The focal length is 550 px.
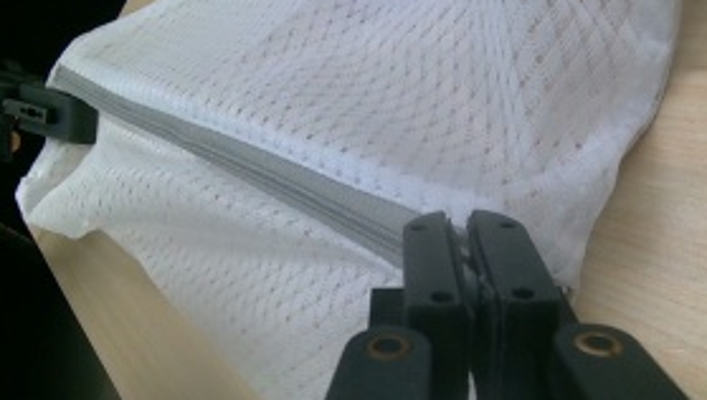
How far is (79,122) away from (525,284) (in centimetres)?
24.3

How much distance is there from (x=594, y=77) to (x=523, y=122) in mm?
22

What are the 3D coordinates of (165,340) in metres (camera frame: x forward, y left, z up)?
(0.287, 0.094, -0.072)

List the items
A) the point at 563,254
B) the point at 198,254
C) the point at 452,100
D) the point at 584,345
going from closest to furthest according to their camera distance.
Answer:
the point at 584,345 < the point at 563,254 < the point at 452,100 < the point at 198,254

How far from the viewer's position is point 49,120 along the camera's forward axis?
0.868ft

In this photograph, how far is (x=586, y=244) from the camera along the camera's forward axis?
0.435 feet

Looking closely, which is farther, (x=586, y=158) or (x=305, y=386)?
(x=305, y=386)

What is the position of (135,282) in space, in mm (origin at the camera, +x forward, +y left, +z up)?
(336, 127, -49)

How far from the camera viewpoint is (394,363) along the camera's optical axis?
64 mm

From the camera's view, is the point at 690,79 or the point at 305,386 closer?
the point at 690,79

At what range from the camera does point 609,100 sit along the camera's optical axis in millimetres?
140

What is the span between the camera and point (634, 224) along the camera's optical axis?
135 millimetres

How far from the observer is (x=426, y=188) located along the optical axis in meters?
0.134

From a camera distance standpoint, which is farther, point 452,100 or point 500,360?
point 452,100

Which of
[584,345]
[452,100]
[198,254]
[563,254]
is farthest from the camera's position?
[198,254]

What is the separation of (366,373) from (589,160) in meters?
0.094

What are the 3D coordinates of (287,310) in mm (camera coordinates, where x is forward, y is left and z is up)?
(182, 21, -36)

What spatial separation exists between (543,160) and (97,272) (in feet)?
1.095

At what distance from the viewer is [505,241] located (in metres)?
0.089

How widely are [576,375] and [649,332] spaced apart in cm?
8.1

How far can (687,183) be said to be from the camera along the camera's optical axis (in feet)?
0.423

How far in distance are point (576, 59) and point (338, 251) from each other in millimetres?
88

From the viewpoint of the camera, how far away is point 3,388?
1.222 meters
